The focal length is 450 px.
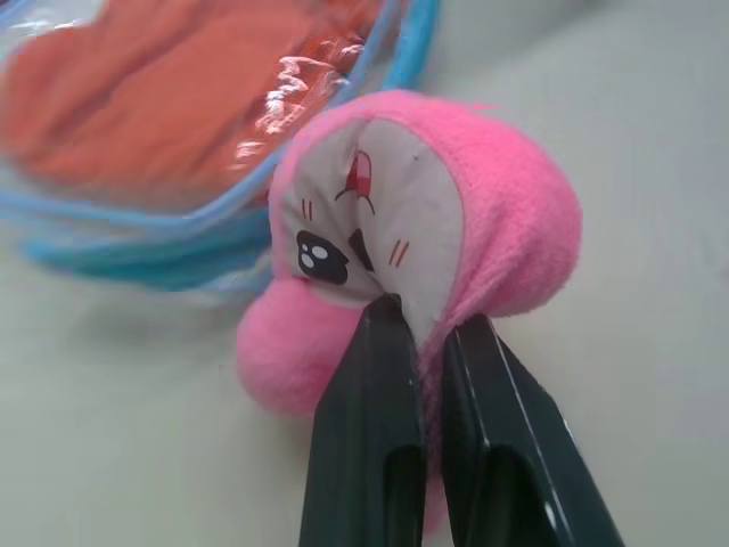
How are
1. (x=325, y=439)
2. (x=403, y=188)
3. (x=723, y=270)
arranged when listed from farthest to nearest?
(x=723, y=270) > (x=403, y=188) > (x=325, y=439)

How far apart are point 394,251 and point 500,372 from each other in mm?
30

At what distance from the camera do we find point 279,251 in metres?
0.11

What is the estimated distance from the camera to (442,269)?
0.07m

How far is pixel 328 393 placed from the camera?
0.07m

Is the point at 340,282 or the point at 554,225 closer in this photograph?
the point at 554,225

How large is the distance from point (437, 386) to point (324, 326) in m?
0.04

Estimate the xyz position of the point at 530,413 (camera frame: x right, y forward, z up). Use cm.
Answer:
(2.3, 6.1, -1.9)

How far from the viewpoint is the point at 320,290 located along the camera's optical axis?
108 mm

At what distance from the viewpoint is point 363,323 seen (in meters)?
0.08

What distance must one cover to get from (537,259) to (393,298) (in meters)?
0.03

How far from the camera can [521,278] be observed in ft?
0.24

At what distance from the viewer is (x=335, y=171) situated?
0.10m

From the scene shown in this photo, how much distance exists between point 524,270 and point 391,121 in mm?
39

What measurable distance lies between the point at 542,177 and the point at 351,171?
3.9 centimetres

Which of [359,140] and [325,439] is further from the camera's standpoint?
[359,140]

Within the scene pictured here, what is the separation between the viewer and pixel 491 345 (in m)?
0.07

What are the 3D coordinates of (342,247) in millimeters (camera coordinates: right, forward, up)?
(-5, 101, 6)

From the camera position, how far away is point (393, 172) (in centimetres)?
8.6

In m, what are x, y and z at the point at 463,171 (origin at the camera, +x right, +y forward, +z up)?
(0.016, 0.075, 0.018)

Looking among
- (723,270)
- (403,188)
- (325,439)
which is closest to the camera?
(325,439)

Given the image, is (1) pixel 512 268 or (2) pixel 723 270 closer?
(1) pixel 512 268
